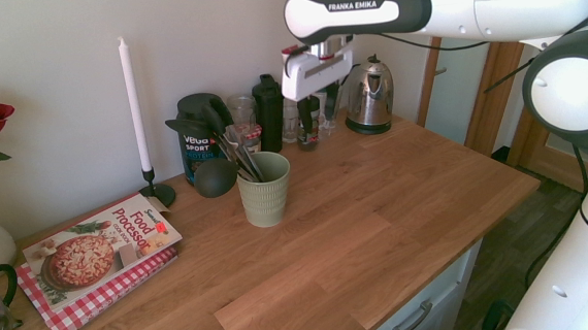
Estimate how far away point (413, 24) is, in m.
0.510
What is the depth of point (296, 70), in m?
0.749
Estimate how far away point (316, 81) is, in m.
0.805
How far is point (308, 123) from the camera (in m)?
0.848
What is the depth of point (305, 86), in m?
0.784
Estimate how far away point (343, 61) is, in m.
0.856
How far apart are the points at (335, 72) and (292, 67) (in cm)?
13.6
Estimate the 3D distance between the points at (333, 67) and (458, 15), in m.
0.361
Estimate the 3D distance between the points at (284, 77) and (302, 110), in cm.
10.1
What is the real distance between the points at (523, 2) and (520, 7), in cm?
0.6
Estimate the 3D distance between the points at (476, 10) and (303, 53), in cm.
34.8
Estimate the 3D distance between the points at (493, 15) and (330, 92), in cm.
43.5
